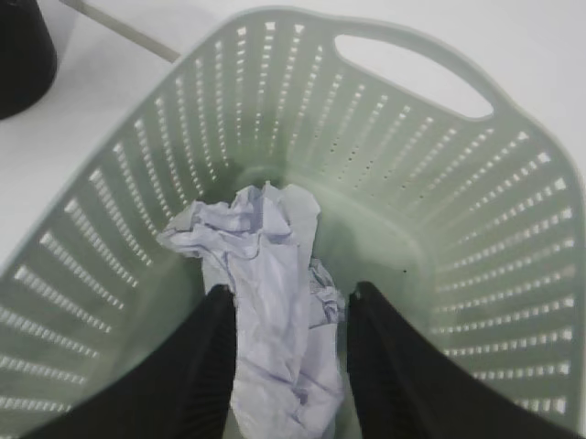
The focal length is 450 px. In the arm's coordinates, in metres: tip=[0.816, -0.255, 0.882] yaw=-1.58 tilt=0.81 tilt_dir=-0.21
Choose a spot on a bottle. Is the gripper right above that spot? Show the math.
Bottle: pixel (27, 49)
Going straight down, the gripper lands at: (257, 321)
Gap right in the picture ≈ -0.110 m
Gap up in the picture ≈ 0.129 m
Picture right, in the arm's axes = (cos(yaw), sin(yaw)) = (cos(-1.58), sin(-1.58)) = (-0.009, -1.000)
Picture up, in the arm's axes = (-sin(yaw), cos(yaw)) = (1.000, -0.009)
Move = gap right · picture right + gap up · picture up = -0.110 · (-0.009, -1.000) + 0.129 · (1.000, -0.009) = (0.130, 0.109) m
Target = tip + move = (0.816, -0.255) + (0.130, 0.109) = (0.946, -0.146) m
Distance to move = √(0.130² + 0.109²) = 0.170 m
Lined up (within 0.02 m)? 0.170 ≥ 0.02, so no
